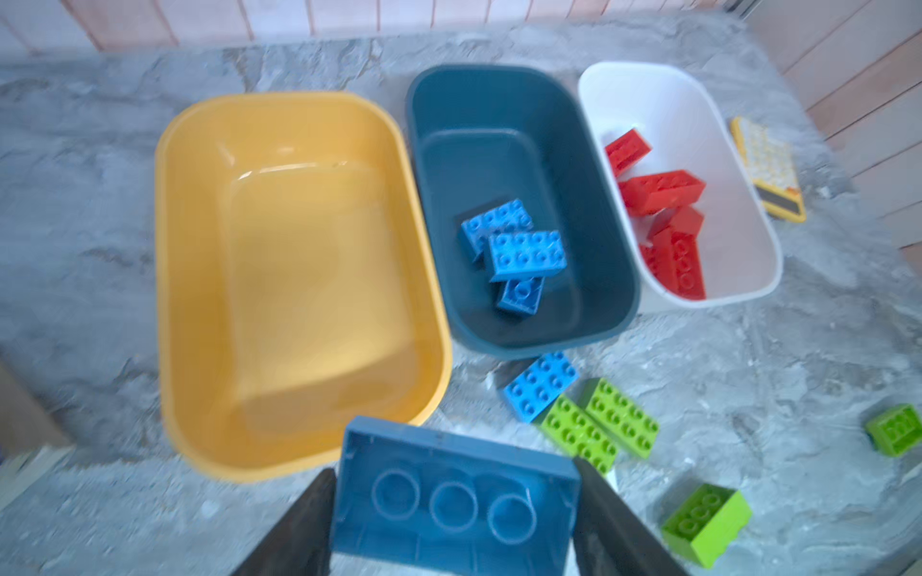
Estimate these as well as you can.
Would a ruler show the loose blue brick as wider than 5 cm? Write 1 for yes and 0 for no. 0
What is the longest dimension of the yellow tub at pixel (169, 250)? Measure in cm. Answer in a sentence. I'd guess 24.6 cm.
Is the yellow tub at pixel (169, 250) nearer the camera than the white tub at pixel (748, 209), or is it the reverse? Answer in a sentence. Pretty sure it's the yellow tub.
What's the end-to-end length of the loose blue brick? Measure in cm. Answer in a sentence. My estimate is 6.3 cm.
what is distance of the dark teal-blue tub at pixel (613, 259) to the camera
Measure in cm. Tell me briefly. Roughly 27.7 cm from the viewpoint.
